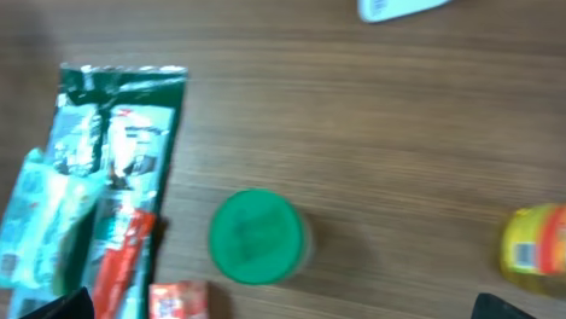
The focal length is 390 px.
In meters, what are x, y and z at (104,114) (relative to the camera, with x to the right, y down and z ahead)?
(-0.178, -0.045, 0.389)

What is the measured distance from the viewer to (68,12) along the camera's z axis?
444 mm

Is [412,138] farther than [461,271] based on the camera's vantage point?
Yes

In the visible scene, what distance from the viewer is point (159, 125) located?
1.244 ft

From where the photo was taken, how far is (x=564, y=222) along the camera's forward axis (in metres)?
0.218

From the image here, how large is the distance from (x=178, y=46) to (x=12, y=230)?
23.1 cm

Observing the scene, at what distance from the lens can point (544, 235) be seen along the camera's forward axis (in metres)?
0.234

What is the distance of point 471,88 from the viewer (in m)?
0.345

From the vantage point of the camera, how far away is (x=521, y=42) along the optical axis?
347 millimetres

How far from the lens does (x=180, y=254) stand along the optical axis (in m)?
0.356

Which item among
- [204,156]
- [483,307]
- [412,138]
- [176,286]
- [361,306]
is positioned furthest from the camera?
[204,156]

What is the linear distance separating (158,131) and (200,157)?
0.160 feet

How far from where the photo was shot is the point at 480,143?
333 millimetres

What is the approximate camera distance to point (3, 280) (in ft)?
1.102

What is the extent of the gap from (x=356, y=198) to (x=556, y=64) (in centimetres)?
20.7

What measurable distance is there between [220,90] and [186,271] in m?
0.175

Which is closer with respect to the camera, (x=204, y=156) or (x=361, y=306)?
(x=361, y=306)

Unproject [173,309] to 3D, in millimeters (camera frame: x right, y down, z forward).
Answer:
(-83, 113, 291)

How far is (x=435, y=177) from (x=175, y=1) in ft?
1.045

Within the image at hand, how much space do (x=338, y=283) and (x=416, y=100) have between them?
17.4 centimetres

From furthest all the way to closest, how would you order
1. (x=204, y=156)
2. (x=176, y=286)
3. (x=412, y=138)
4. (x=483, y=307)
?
1. (x=204, y=156)
2. (x=412, y=138)
3. (x=176, y=286)
4. (x=483, y=307)

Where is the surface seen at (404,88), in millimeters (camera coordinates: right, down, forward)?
(110, -64, 355)

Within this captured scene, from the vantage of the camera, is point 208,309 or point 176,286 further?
point 208,309
